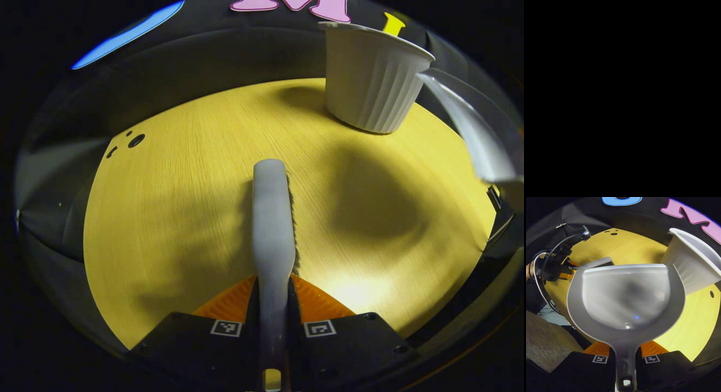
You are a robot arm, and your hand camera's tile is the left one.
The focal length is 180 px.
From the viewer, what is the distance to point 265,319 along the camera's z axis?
0.283 ft

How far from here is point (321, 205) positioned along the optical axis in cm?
16.0

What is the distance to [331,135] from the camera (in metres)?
0.208

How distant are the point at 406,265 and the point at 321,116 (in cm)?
25.1

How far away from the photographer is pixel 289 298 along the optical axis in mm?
95

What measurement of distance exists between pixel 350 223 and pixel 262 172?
0.097 metres

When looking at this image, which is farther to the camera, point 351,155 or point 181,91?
point 181,91

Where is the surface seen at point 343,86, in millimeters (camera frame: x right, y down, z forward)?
(103, -166, 168)

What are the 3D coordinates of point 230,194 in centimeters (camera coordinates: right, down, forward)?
(-3.2, -0.1, 17.4)

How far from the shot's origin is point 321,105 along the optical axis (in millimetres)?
247

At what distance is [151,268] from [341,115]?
0.328 m

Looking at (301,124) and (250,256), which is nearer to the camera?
(250,256)

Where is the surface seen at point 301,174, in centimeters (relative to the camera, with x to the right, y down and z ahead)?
(4.2, -2.6, 18.0)

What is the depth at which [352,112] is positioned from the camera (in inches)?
7.65

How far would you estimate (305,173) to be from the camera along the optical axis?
18.0 cm

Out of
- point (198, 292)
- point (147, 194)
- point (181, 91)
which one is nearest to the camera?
point (198, 292)

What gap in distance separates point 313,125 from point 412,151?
0.164 m

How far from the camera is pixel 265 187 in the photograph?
140 millimetres

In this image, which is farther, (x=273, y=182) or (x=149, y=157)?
(x=149, y=157)

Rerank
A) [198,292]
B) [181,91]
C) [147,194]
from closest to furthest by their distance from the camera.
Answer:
[198,292], [147,194], [181,91]

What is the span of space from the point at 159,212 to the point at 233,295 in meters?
0.133

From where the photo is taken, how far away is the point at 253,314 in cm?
7.9

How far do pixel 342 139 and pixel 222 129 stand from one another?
0.168 meters
